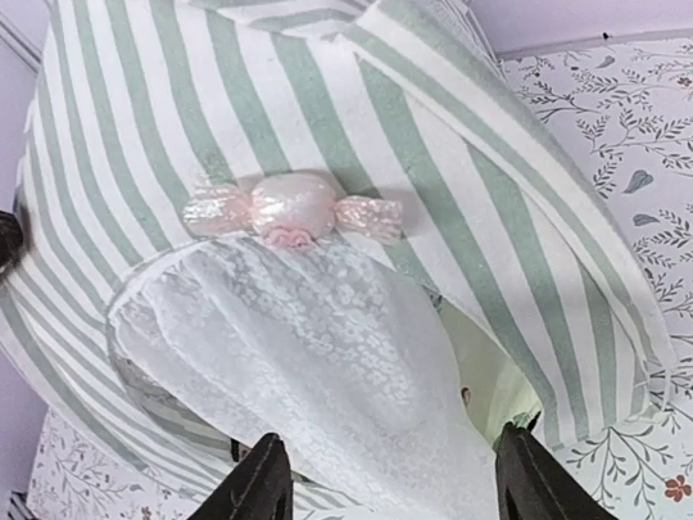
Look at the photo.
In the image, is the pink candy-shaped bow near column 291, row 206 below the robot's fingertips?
No.
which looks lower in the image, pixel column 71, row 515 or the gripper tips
Pixel column 71, row 515.
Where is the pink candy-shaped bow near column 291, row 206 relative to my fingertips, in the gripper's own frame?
Left 0.9 inches, then up 2.0 inches, then forward 1.1 inches.
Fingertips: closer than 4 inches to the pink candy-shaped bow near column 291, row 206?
Yes.
